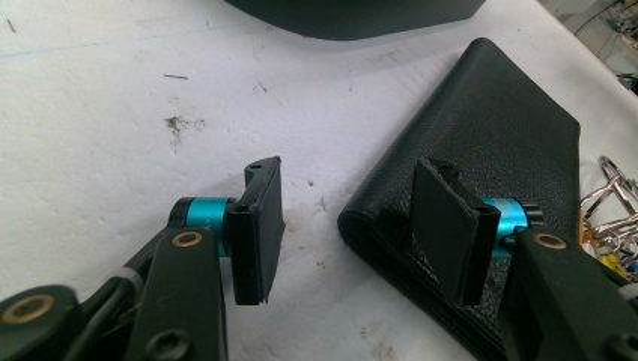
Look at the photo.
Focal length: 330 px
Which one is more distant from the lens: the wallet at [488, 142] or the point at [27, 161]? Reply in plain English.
That's the wallet at [488, 142].
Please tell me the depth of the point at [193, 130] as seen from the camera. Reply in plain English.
It's 113 mm away.
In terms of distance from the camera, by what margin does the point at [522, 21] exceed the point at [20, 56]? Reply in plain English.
by 240 mm
